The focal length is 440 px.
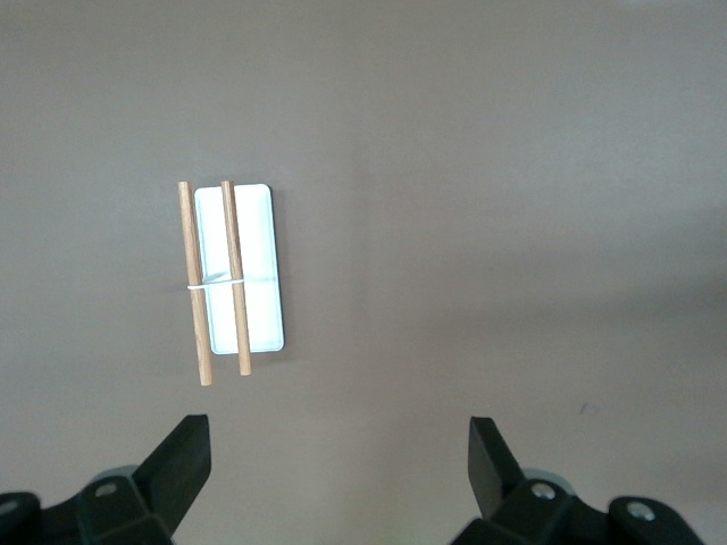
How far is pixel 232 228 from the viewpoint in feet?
1.728

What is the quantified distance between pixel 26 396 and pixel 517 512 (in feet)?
2.610

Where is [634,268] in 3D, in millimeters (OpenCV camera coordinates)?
(395, -13, 646)

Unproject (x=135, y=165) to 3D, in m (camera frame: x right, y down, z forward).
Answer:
(-0.328, -0.159, 0.620)

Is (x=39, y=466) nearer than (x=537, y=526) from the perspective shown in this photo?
No

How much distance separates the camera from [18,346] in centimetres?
65.0

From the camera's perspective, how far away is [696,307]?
0.654 meters

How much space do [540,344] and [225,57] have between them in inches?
24.09

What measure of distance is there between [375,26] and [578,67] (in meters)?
0.289

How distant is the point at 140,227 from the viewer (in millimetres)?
631

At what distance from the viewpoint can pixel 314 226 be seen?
633 millimetres

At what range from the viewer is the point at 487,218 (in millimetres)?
635

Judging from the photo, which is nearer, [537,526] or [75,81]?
[537,526]

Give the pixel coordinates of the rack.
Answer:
[232,278]

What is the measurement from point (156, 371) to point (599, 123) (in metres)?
0.741

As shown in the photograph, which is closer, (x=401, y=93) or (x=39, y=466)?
(x=401, y=93)

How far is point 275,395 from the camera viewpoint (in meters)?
0.664

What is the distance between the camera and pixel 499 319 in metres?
0.653
